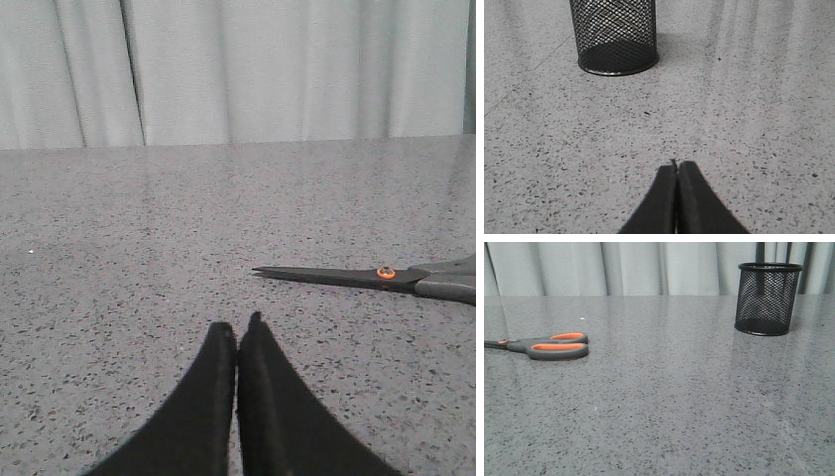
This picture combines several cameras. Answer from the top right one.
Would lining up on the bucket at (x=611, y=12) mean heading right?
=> No.
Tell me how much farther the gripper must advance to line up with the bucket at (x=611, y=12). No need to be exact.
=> 22cm.
